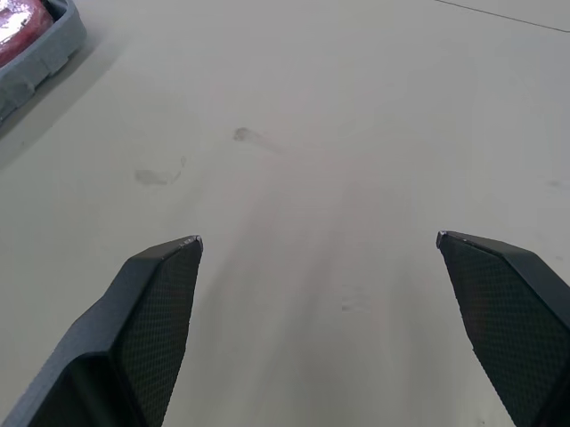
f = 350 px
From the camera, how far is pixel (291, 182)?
Approximately 16.6 centimetres.
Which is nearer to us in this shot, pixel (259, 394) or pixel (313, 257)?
Should be pixel (259, 394).
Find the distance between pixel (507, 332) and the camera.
Depth: 7.1 centimetres.
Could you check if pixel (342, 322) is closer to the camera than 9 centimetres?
no
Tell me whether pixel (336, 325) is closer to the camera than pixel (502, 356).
no
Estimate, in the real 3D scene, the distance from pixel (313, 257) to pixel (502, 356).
roughly 8.3 centimetres
